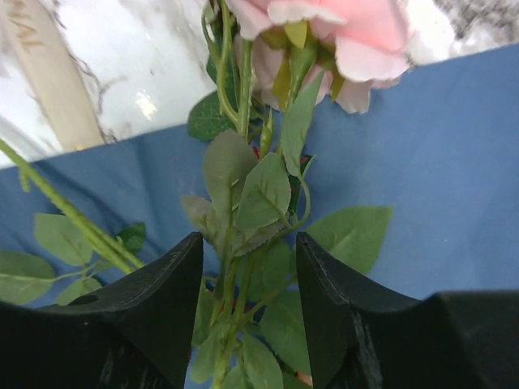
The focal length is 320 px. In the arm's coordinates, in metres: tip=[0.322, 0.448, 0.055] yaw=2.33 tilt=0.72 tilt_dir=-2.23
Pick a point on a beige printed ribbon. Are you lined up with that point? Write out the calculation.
Beige printed ribbon: pixel (27, 24)
Where the gripper would land if lowered straight down: (248, 238)
Error right in the image: about -0.128 m
Error up in the image: about 0.112 m
Image right, in the arm's axes = (cos(yaw), sin(yaw)) = (cos(2.33), sin(2.33)) = (-0.688, 0.725)
Image up, in the arm's axes = (-sin(yaw), cos(yaw)) = (-0.725, -0.688)
Move = error right * image right + error up * image up = -0.128 * (-0.688, 0.725) + 0.112 * (-0.725, -0.688) = (0.007, -0.170) m
New position = tip + move = (0.322, 0.448) + (0.007, -0.170) = (0.329, 0.278) m
Distance to move = sqrt(0.007^2 + (-0.170)^2) = 0.170 m
Lined up (within 0.02 m)? 0.170 >= 0.02, so no
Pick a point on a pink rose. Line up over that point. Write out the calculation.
Pink rose: pixel (366, 30)
Where the gripper would land if lowered straight down: (248, 238)
Error right in the image: about 0.047 m
Error up in the image: about 0.081 m
Image right, in the arm's axes = (cos(yaw), sin(yaw)) = (cos(2.33), sin(2.33)) = (-0.688, 0.725)
Image up, in the arm's axes = (-sin(yaw), cos(yaw)) = (-0.725, -0.688)
Move = error right * image right + error up * image up = 0.047 * (-0.688, 0.725) + 0.081 * (-0.725, -0.688) = (-0.091, -0.022) m
New position = tip + move = (0.322, 0.448) + (-0.091, -0.022) = (0.231, 0.426) m
Distance to move = sqrt((-0.091)^2 + (-0.022)^2) = 0.094 m
Lined up before moving (within 0.02 m)? 0.094 >= 0.02, so no
